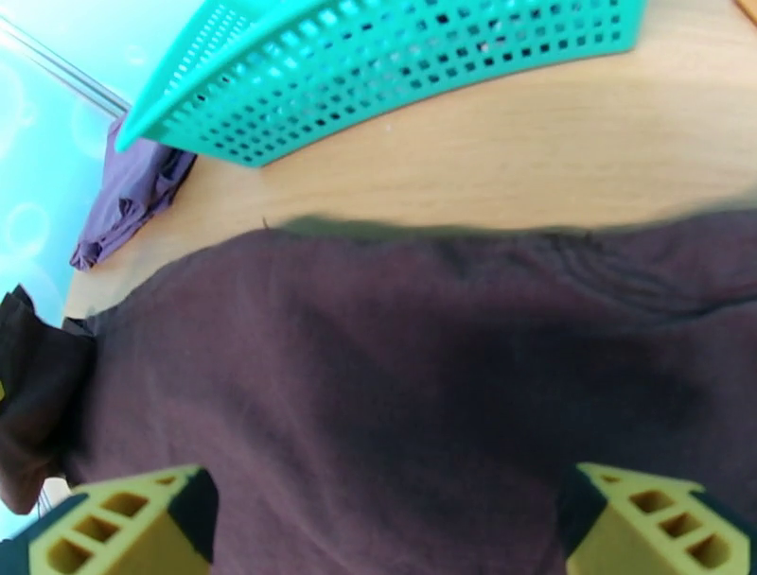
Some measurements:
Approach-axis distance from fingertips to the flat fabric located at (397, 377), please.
~5.8 cm
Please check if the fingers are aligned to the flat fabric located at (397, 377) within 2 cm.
yep
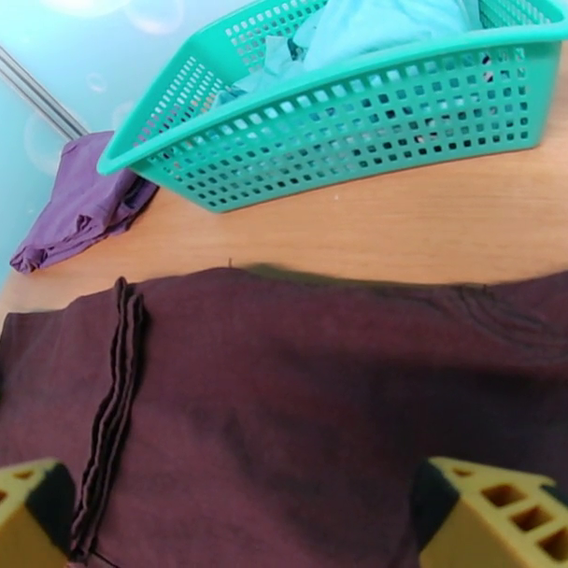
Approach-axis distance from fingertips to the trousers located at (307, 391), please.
~8.3 cm
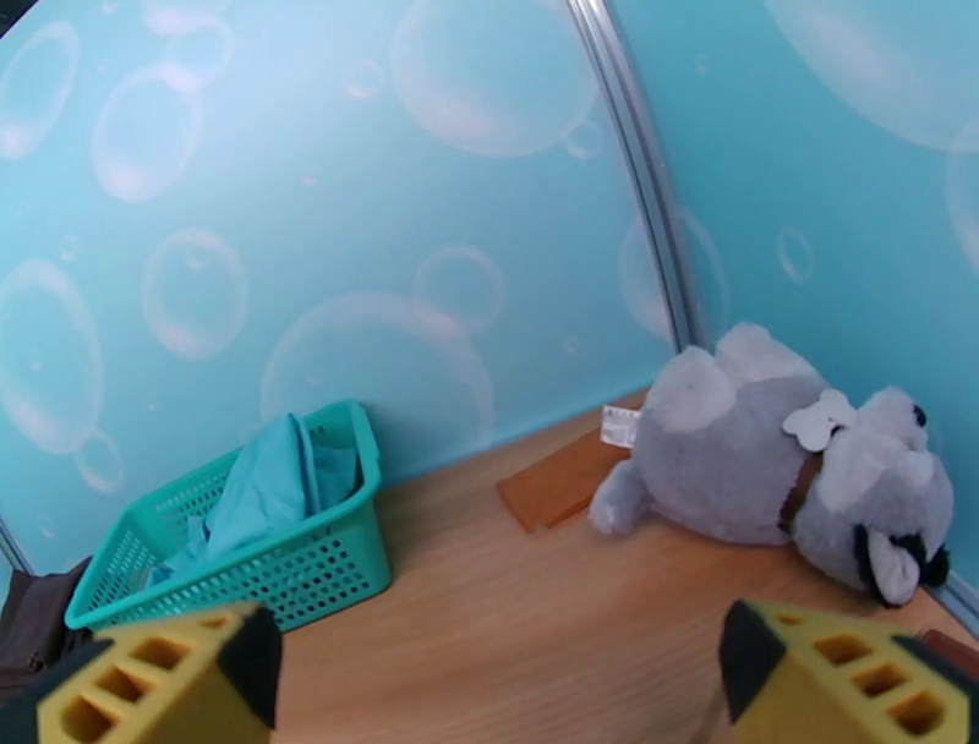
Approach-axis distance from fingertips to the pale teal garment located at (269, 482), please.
~27.2 cm
